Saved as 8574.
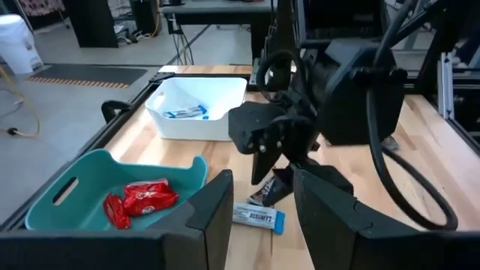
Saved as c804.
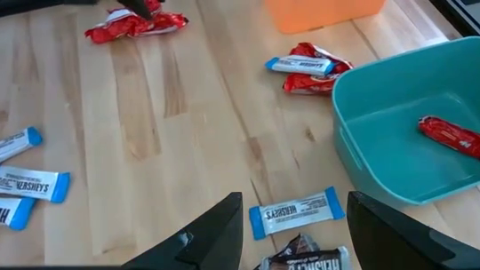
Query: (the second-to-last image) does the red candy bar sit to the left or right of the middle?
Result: left
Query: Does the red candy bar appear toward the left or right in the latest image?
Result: right
